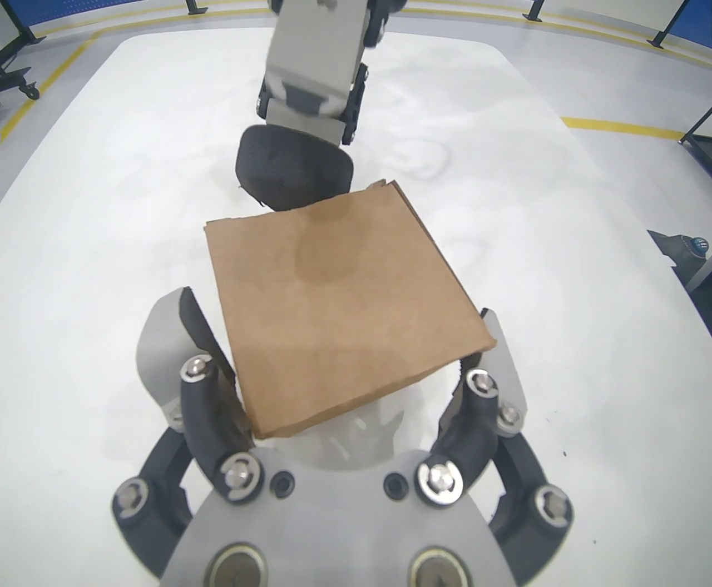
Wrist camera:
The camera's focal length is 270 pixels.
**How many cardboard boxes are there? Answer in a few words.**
One cardboard box

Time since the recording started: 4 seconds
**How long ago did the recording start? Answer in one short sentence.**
The recording started 4 seconds ago.

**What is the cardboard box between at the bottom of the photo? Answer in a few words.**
The gripper's two fingers

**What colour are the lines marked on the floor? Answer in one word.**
Yellow

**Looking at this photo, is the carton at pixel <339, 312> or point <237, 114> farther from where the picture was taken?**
Point <237, 114>, I'd say.

